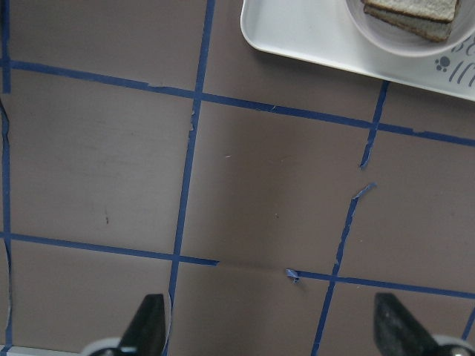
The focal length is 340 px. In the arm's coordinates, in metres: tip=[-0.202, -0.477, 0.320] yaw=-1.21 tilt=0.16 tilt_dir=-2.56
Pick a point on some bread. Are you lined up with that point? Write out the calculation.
Bread: pixel (436, 10)
Where the gripper would land: (240, 161)
Gap right in the picture ≈ 0.234 m
Gap up in the picture ≈ 0.184 m
Picture right, in the arm's axes = (cos(yaw), sin(yaw)) = (cos(-1.21), sin(-1.21)) = (0.353, -0.936)
Picture up, in the arm's axes = (-sin(yaw), cos(yaw)) = (0.936, 0.353)
Move = gap right × picture right + gap up × picture up = 0.234 × (0.353, -0.936) + 0.184 × (0.936, 0.353) = (0.255, -0.154) m
New position = tip + move = (-0.202, -0.477) + (0.255, -0.154) = (0.053, -0.631) m
Length of the move = √(0.255² + (-0.154)²) = 0.298 m
Lined up (within 0.02 m)? 0.298 ≥ 0.02, so no
